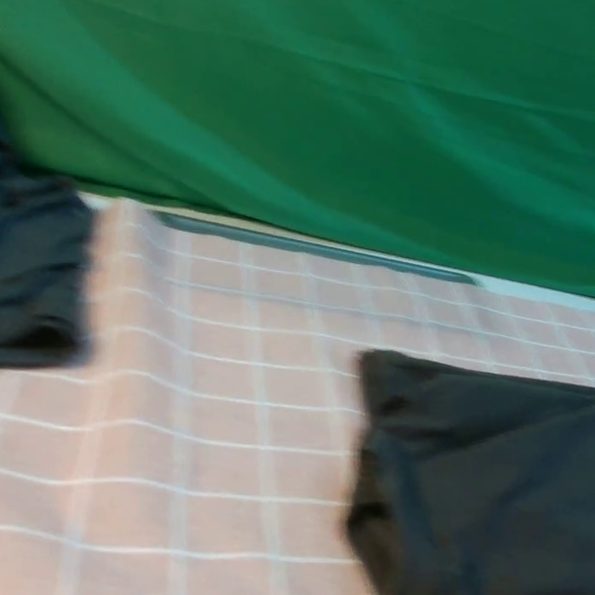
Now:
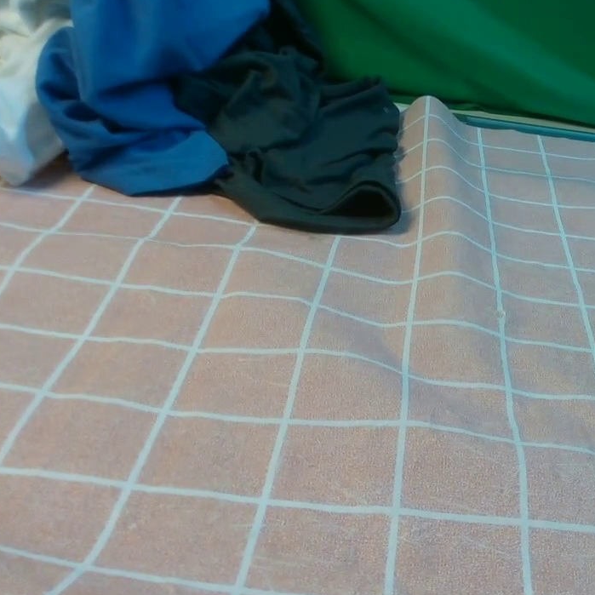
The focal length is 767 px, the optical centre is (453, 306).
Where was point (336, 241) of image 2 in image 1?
[10, 379]
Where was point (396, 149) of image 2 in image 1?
[87, 260]
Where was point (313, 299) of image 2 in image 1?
out of view
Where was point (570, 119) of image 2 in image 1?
[278, 226]
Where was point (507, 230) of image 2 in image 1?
[199, 359]
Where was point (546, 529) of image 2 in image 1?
out of view
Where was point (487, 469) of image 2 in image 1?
out of view
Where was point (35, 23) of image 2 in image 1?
out of view
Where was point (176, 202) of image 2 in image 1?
out of view
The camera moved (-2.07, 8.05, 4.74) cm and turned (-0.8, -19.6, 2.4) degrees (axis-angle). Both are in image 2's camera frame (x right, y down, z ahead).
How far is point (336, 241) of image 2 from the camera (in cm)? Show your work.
Match in image 1: (10, 379)
Lens distortion: small
Without the rotation = (10, 379) rotated by (0.8, 19.6, -2.4) degrees = (315, 371)
Shift in y = 371 − 241 = 130 px
Pixels from centre = 371 − 306 = 65 px
Depth = (focal length × move down − pixels from centre × move ahead) / shift = (767 × 8.05 − 65 × 4.74) / 130 = (6174.35 − 308.1) / 130 = 5866.25 / 130 = 45.1 cm
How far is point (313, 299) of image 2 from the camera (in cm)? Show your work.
Match in image 1: out of view, so can't triangulate
Depth by eye ≈ 39.1 cm
